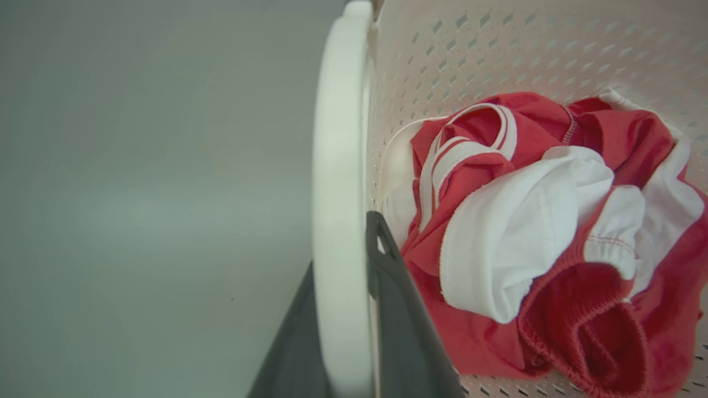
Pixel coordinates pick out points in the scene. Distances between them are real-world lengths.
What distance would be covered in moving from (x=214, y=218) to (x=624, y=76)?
1.279ft

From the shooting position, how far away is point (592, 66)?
0.180 metres

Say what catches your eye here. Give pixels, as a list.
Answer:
- basket wall (498,50)
- white side handle (340,137)

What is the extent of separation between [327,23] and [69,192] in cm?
41.0

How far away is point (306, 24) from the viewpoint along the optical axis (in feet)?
1.211

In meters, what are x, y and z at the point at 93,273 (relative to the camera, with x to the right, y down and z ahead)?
(-0.307, 0.074, 0.294)

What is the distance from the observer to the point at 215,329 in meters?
0.283

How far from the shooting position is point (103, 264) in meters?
0.296

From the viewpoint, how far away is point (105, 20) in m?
0.354

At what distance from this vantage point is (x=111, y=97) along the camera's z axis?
0.347 meters

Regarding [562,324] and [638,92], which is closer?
[562,324]

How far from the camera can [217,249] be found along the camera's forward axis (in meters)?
0.298

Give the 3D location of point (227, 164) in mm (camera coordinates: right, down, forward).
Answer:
(-155, -55, 316)

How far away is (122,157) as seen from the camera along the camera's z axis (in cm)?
33.6

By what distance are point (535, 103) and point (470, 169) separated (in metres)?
0.091

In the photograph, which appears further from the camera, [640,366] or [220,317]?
[220,317]

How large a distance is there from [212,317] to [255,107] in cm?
26.0

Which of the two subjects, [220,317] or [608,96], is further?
[220,317]
